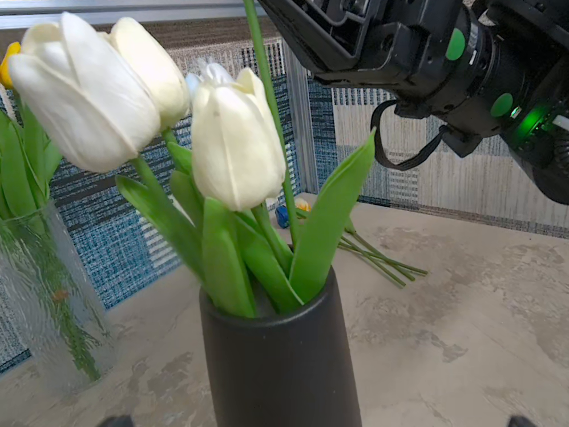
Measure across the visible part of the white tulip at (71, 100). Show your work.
Real size ≈ 3.1 cm
Edges: (41, 122), (126, 61)
Size in pixels = √((126 - 41)² + (122 - 61)²) = 105 px
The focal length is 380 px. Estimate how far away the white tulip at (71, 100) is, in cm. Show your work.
Depth = focal length × real size / size in pixels = 380 × 3.1 / 105 = 11.2 cm
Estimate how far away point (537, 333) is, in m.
0.440
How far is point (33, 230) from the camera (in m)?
0.386
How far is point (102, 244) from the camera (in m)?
0.602
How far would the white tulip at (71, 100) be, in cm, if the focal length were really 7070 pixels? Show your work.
Depth = focal length × real size / size in pixels = 7070 × 3.1 / 105 = 208.7 cm
